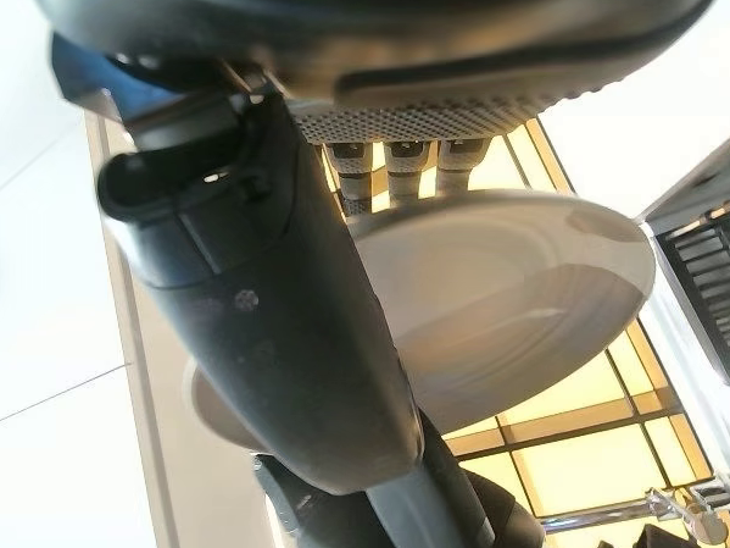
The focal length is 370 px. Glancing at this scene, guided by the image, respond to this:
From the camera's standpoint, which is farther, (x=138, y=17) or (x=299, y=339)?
(x=299, y=339)

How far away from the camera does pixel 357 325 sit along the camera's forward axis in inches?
2.73

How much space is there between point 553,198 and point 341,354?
82 millimetres

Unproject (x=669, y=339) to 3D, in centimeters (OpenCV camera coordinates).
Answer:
(41.3, 9.0, 49.9)

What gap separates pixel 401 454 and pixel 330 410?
2.8 centimetres

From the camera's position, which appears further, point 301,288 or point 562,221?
point 562,221

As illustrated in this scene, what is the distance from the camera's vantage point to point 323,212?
2.38 inches

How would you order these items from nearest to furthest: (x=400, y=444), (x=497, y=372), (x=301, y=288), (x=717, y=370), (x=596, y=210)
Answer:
(x=301, y=288) < (x=400, y=444) < (x=596, y=210) < (x=497, y=372) < (x=717, y=370)

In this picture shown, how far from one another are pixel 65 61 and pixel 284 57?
0.086ft

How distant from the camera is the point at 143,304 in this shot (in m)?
0.651

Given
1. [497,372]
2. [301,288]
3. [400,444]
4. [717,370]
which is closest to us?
[301,288]

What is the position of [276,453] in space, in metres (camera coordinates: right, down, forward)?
(-0.019, 0.039, 0.079)

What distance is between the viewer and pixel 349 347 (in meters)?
0.069

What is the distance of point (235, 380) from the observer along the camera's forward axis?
6.8cm

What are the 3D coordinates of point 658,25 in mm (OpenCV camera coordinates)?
(43, -36, 54)

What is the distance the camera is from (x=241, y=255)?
55 millimetres

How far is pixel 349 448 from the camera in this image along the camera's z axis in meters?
0.081

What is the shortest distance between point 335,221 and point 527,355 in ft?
0.666

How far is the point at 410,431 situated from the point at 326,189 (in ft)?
0.205

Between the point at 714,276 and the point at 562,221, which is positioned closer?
the point at 562,221

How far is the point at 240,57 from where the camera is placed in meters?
0.048

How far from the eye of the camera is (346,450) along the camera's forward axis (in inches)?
3.21

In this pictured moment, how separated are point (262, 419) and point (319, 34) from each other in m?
0.066
